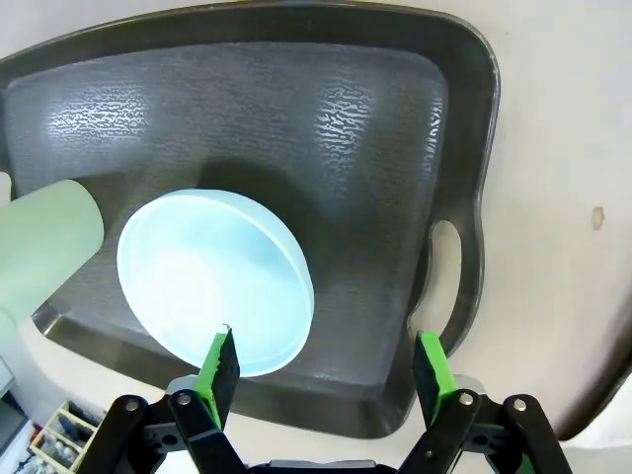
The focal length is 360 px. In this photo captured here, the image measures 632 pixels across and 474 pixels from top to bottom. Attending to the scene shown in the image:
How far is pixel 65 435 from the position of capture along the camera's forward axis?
2279 mm

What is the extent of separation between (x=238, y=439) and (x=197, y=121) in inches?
12.99

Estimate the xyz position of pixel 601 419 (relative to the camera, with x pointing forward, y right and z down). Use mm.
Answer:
(209, 240, 147)

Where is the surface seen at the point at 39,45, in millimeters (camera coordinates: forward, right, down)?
(163, -190, -135)

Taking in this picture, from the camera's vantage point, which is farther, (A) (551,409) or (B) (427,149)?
(A) (551,409)

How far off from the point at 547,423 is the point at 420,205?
5.26 inches

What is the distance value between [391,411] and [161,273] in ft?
0.64

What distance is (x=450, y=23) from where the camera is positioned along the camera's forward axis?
12.7 centimetres

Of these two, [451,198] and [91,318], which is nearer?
[451,198]

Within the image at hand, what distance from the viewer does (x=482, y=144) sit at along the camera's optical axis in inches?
5.91

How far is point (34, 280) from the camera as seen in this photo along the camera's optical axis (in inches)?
6.63

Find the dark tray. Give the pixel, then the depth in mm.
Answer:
(375, 148), 184 mm

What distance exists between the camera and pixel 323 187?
199 mm

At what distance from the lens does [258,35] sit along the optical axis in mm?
162

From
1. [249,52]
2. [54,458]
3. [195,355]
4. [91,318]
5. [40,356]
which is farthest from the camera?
[54,458]

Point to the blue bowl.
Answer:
(203, 282)

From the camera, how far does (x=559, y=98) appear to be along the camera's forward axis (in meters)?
0.15

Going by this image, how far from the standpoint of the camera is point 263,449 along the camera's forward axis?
354mm

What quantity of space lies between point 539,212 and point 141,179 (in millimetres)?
251
